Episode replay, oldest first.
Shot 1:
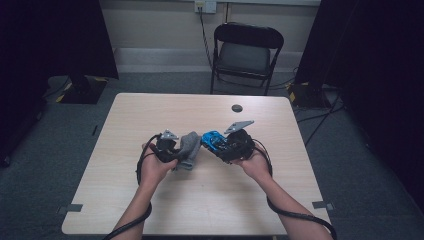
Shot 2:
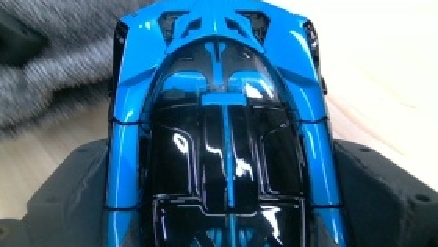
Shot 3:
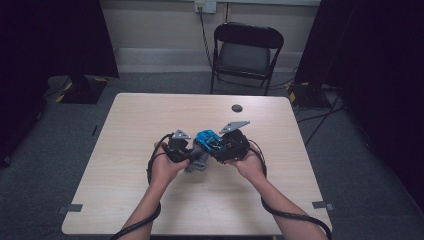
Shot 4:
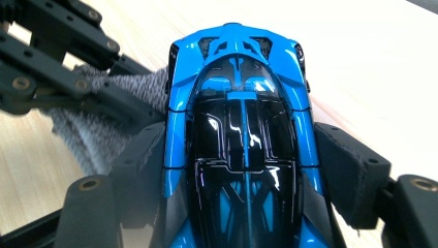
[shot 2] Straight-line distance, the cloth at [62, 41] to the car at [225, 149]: 11.1 centimetres.
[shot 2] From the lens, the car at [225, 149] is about 7.8 centimetres away.
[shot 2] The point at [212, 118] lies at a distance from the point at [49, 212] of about 4.1 centimetres.
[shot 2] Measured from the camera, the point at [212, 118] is 8.1 centimetres away.
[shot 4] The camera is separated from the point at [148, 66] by 25.7 centimetres.
